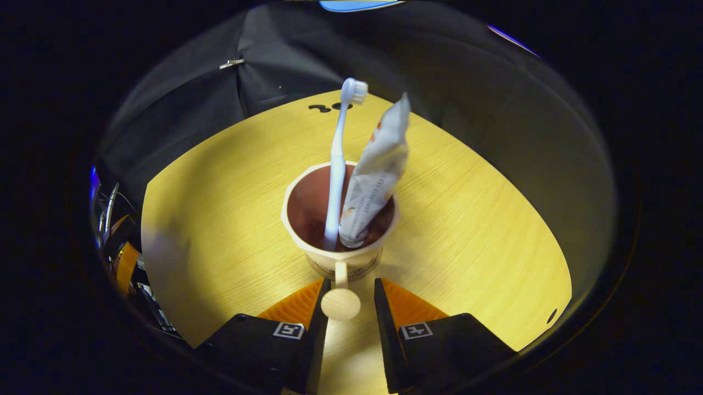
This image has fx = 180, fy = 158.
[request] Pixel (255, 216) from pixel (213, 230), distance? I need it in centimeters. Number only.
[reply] 8.4
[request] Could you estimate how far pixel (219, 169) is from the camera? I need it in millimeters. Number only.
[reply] 283
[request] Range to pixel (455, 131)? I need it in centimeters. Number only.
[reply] 30.8
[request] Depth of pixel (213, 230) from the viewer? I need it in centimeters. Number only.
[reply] 21.1
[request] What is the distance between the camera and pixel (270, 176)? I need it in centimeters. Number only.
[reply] 26.6
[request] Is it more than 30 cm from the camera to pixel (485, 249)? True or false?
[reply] False
